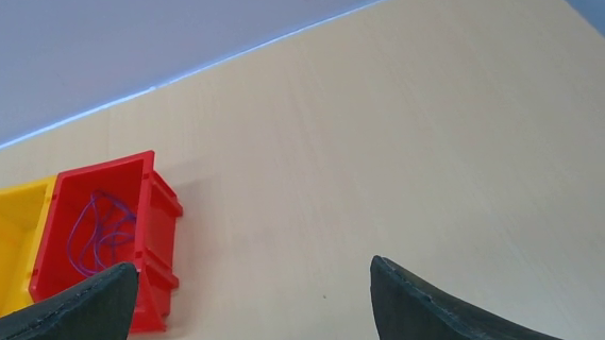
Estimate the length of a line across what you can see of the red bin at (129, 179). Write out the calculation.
Real span ≈ 13.2 cm
Opposite edges: (47, 217), (172, 249)
Span in the image = √((172 − 47)² + (249 − 217)²) = 129 px
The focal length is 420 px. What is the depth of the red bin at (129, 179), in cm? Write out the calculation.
Depth = focal length × real span ÷ span in the image = 420 × 13.2 ÷ 129 = 43.0 cm
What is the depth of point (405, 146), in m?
0.45
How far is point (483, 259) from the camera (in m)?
0.36
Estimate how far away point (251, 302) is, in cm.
40.8
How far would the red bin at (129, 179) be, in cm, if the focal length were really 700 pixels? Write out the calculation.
Depth = focal length × real span ÷ span in the image = 700 × 13.2 ÷ 129 = 71.6 cm
